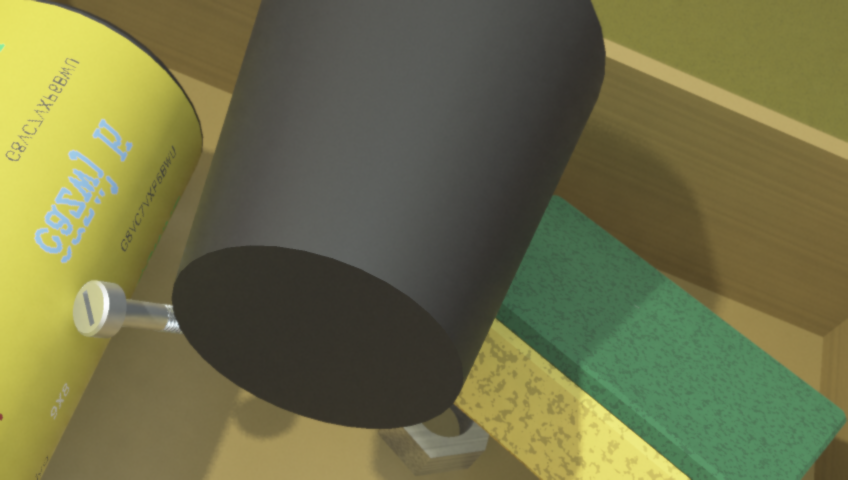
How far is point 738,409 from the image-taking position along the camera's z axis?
0.267 m

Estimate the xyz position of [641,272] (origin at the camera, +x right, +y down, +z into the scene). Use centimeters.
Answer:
(5.7, 0.9, 30.3)

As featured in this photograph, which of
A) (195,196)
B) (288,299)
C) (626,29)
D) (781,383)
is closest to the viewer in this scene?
(288,299)

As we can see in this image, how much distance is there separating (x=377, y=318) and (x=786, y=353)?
19.5 centimetres

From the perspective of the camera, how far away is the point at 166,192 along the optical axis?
26.7cm

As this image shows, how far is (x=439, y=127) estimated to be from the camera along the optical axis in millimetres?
207

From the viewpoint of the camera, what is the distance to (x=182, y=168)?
274 mm

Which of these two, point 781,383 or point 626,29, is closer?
point 781,383

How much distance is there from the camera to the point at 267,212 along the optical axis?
19.6 centimetres

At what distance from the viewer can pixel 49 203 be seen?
23.5 centimetres

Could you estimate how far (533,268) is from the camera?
0.921 feet

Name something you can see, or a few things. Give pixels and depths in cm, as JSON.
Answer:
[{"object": "cup", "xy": [380, 196], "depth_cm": 19.7}]

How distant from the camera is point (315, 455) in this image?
0.291 metres

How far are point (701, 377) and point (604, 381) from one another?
32mm

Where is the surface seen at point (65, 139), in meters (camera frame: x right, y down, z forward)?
(-0.075, -0.021, 0.242)

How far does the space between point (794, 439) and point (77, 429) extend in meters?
0.169

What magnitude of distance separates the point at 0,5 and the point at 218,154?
0.257 ft

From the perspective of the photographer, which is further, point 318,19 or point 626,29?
point 626,29
